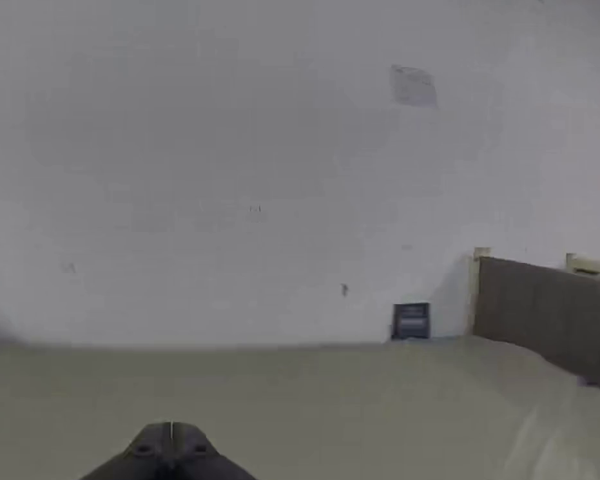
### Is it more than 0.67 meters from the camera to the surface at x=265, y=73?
yes

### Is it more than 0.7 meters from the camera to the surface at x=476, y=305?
yes

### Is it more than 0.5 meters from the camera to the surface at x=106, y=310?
yes

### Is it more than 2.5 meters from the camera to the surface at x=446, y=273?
no

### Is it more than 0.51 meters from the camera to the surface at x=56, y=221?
yes

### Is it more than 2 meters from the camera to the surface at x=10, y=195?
no

